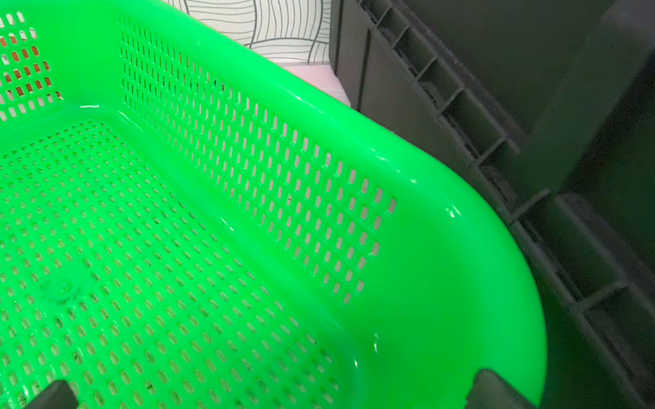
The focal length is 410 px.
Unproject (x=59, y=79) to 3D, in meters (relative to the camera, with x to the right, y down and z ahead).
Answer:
(-0.219, -0.095, 0.294)

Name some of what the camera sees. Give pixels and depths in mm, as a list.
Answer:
- green basket (474, 252): 147 mm

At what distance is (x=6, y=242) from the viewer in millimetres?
226

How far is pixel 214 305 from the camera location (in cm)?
22.4

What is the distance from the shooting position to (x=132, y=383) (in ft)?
0.622

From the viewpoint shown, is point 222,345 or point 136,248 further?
point 136,248

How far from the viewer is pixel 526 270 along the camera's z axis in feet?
0.471

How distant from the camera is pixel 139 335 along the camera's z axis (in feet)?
0.672

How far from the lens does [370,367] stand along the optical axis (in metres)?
0.206

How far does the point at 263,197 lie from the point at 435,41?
119 mm

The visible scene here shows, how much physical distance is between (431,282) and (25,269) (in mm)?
222

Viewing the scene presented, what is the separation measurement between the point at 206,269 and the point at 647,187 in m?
0.196

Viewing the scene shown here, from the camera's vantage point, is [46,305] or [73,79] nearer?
[46,305]

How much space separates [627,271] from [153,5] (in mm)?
268

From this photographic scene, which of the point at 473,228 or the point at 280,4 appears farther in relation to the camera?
the point at 280,4

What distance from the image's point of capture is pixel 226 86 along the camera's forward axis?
0.215m

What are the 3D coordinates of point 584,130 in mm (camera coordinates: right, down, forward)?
(74, -21, 132)

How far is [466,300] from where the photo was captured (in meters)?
0.146
